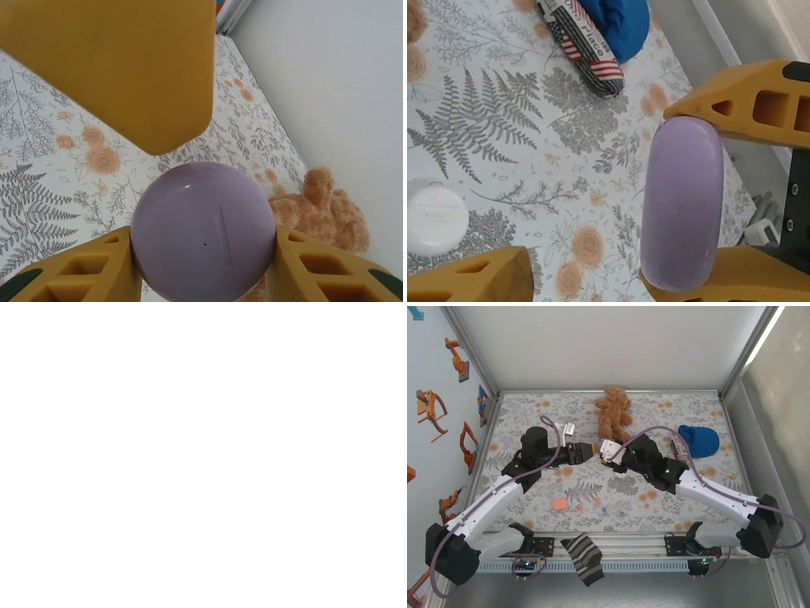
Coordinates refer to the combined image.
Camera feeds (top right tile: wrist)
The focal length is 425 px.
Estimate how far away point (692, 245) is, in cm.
10.5
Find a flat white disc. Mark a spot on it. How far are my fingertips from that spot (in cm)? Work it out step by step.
Where the fingertips would meet: pixel (672, 265), depth ≈ 9.3 cm
Flat white disc: pixel (430, 218), depth ≈ 29.1 cm
Forward = object depth − fingertip depth = 29.1 − 9.3 = 19.8 cm
Right of the fingertips ≈ -16.4 cm
Down from the fingertips ≈ 4.2 cm
Straight-line distance = √(forward² + right² + down²) = √(19.8² + (-16.4)² + 4.2²) = 26.1 cm
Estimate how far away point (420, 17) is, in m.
0.31
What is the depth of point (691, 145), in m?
0.11
